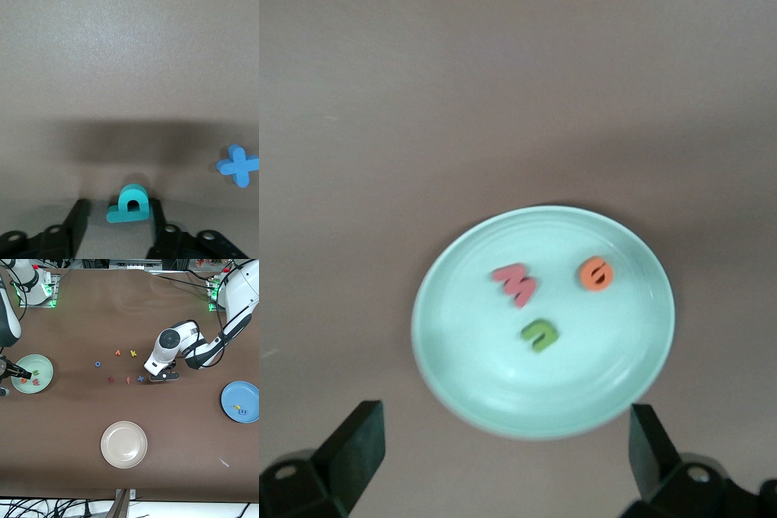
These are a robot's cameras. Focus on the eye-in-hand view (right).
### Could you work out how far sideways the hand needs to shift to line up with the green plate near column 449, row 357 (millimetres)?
left 59 millimetres

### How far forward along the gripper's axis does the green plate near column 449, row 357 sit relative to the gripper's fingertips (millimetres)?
170 millimetres

